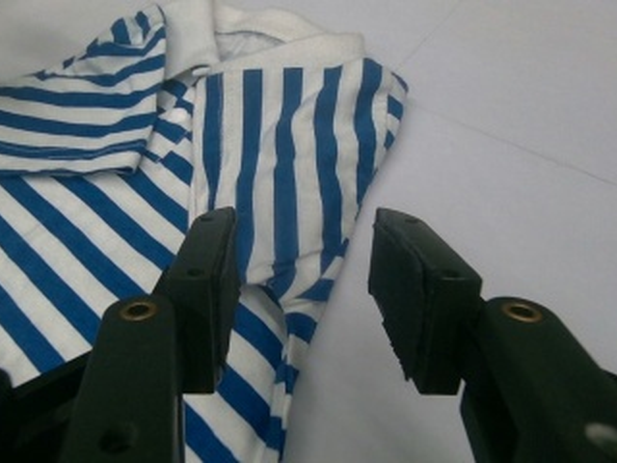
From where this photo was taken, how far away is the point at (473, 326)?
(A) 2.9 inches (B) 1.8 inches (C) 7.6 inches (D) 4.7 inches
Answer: A
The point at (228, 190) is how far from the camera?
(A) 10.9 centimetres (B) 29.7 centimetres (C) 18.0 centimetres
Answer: C
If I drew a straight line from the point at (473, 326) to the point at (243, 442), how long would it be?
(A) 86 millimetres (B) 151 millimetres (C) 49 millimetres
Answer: A
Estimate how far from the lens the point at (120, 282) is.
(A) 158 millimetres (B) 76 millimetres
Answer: A
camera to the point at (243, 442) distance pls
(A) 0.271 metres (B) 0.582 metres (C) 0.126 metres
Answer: C
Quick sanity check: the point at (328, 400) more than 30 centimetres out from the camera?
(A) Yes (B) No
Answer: B
